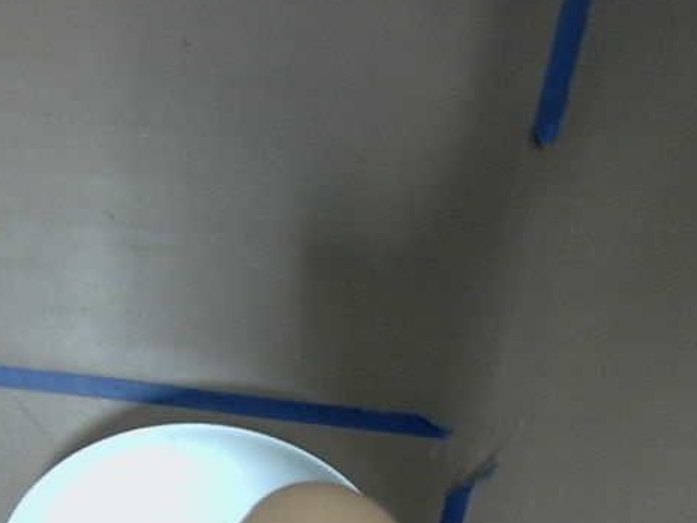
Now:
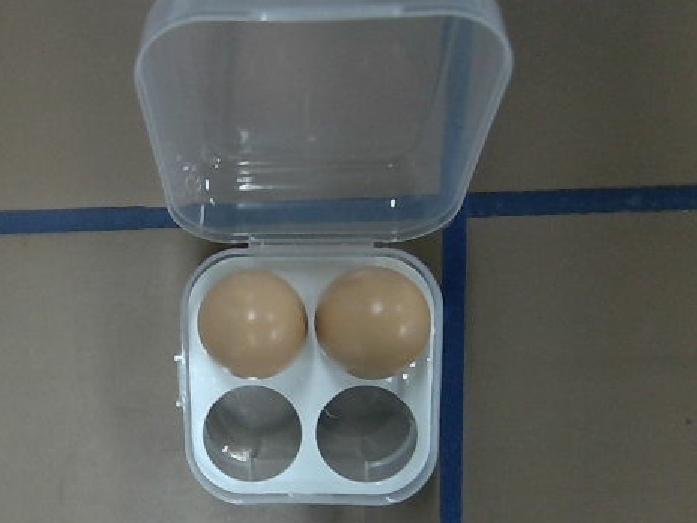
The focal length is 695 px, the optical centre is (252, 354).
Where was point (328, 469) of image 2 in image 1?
out of view
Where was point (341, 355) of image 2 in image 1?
out of view
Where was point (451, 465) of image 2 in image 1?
out of view
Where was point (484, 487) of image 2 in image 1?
out of view
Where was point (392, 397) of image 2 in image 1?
out of view
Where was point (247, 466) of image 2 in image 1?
out of view
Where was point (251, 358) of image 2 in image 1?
out of view
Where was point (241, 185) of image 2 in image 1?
out of view
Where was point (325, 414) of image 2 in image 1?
out of view
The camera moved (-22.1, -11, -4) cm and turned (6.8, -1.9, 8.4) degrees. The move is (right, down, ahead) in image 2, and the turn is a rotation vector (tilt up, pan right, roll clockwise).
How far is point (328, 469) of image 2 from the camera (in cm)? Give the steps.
In image 1: out of view, so can't triangulate
Estimated depth: about 28.2 cm
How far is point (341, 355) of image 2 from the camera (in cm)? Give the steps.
In image 1: out of view, so can't triangulate
Estimated depth: about 25.2 cm
